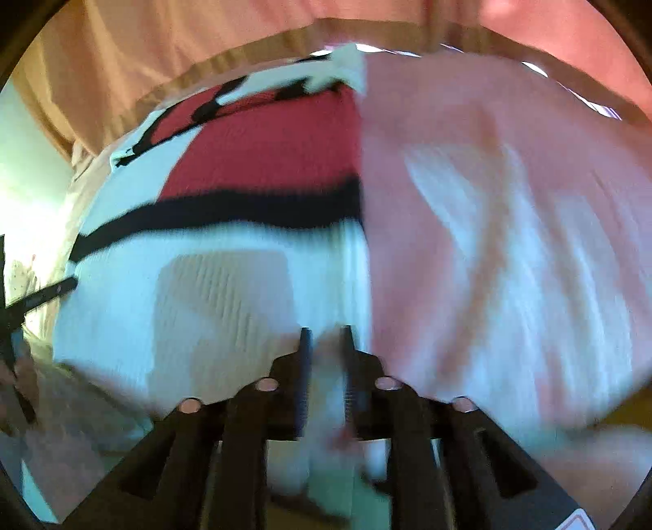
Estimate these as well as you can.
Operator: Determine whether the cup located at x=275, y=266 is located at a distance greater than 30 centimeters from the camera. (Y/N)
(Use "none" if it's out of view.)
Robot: none
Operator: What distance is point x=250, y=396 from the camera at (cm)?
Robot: 7.2
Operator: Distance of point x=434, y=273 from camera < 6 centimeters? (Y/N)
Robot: N
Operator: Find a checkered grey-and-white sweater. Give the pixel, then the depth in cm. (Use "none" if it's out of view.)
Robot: none
